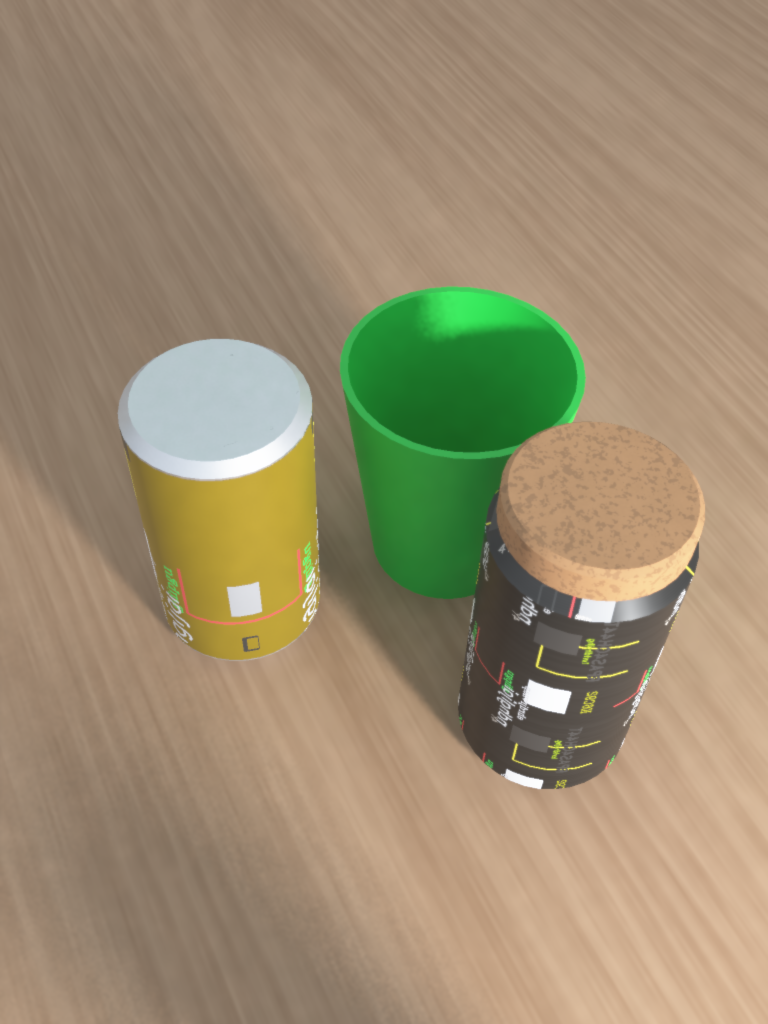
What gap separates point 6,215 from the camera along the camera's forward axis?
2.055ft

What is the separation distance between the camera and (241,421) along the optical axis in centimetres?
36.4

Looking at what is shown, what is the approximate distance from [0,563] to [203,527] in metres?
0.147

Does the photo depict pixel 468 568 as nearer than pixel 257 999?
No

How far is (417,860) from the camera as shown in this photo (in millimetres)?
397

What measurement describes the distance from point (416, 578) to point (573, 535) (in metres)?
0.152

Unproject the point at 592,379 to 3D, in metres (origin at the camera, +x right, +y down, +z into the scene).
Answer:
(0.106, -0.067, 0.554)

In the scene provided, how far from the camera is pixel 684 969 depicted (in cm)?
37.5

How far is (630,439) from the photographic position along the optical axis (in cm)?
33.7

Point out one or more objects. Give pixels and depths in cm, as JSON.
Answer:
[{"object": "cup", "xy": [453, 401], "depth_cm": 46.9}]

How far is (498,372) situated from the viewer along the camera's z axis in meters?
0.452

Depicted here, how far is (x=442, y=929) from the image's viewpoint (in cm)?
38.2

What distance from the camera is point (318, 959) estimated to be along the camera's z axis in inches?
14.74

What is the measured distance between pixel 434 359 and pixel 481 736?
15.5cm

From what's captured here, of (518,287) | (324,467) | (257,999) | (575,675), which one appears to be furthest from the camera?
(518,287)

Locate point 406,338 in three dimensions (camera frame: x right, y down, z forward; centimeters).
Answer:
(0.9, -7.0, 44.1)

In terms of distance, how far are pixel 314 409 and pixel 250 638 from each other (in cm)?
14.7

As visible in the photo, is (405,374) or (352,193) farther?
(352,193)
